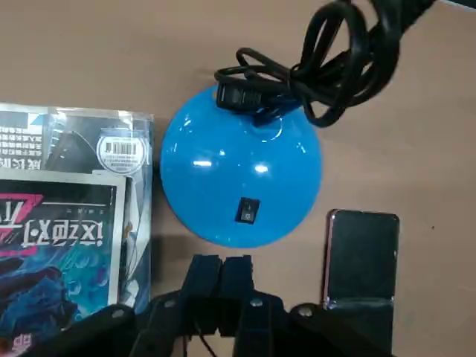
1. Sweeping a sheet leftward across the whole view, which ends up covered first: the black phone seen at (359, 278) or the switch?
the black phone
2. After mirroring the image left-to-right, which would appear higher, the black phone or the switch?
the switch
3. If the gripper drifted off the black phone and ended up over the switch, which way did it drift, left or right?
left
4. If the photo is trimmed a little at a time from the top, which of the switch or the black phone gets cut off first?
the switch
